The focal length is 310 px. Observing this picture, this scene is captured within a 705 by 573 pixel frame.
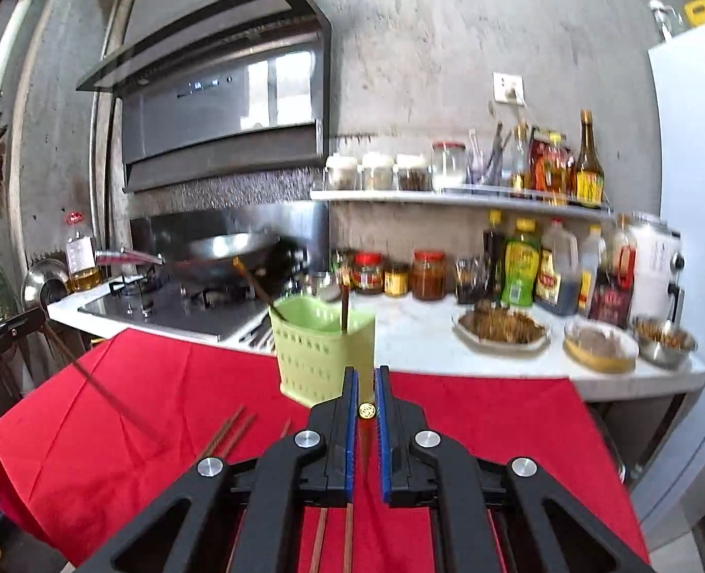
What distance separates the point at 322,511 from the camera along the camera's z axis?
0.257 meters

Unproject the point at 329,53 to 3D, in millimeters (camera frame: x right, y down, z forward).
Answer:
(-74, -683, 733)

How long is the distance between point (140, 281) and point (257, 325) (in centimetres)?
60.5

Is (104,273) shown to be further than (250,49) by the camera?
Yes

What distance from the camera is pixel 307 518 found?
0.823 ft

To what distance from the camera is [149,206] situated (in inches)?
42.08

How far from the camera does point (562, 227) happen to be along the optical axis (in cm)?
71.1

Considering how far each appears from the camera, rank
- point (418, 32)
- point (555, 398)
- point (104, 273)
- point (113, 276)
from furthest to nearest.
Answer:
point (113, 276) → point (104, 273) → point (418, 32) → point (555, 398)

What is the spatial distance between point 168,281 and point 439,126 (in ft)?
3.396

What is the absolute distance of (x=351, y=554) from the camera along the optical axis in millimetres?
210

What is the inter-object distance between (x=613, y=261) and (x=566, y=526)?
2.593 ft

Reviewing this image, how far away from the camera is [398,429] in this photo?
3.14 inches

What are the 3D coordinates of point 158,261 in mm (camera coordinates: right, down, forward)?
(-473, -65, 659)

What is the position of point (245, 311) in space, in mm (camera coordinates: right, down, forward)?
(-269, 62, 756)

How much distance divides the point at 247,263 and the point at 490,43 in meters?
0.922

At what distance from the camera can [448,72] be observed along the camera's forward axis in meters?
0.703

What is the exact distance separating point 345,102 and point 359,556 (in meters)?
0.980

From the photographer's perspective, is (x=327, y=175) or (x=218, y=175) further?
(x=218, y=175)

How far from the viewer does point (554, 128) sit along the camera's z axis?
0.673 m

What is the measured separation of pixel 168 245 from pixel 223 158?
1.468 ft

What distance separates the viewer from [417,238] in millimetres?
876

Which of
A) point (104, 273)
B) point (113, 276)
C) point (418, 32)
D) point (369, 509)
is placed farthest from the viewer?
point (113, 276)

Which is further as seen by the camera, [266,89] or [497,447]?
[266,89]
